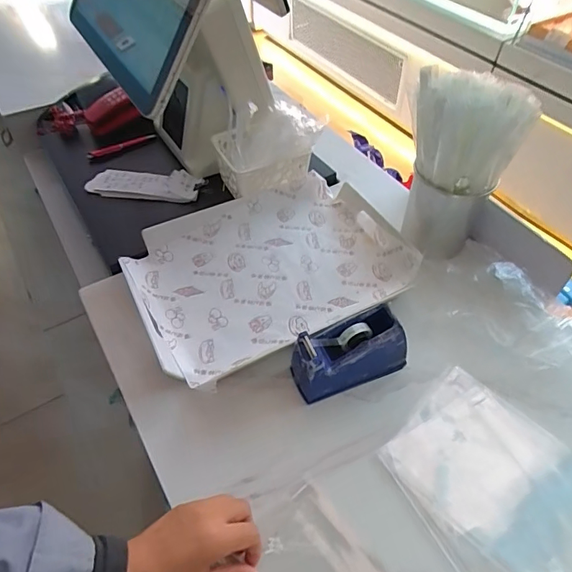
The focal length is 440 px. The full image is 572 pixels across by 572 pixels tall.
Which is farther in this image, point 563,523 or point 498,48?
point 498,48

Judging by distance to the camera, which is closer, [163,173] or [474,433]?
[474,433]

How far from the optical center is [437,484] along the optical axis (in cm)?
47.5

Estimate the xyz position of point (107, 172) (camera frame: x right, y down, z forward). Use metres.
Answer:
(-0.312, -0.199, 0.773)

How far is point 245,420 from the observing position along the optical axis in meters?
0.516

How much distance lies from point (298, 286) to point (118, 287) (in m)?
0.257

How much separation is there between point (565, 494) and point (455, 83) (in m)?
0.483

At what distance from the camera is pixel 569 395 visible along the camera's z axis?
1.749ft

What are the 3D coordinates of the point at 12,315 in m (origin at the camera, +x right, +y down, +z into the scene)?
(-1.096, 0.118, 1.790)

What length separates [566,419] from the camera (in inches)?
20.52

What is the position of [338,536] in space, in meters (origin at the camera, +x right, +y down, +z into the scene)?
(0.053, 0.249, 0.448)

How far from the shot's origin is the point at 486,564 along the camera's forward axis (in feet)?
1.410

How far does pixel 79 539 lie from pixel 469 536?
1.186ft

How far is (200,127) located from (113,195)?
193 mm

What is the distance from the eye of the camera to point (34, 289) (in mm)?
1874

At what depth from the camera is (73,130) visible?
866mm

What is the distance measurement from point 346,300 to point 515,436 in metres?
0.264

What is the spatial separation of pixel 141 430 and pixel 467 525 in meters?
0.359

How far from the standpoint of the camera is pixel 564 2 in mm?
1981

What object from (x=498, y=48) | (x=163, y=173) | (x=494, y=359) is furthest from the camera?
(x=498, y=48)

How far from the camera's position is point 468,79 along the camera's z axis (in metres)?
0.513

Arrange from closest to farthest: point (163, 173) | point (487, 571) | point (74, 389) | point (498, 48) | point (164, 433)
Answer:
point (487, 571) < point (164, 433) < point (163, 173) < point (74, 389) < point (498, 48)

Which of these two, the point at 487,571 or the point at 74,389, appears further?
the point at 74,389
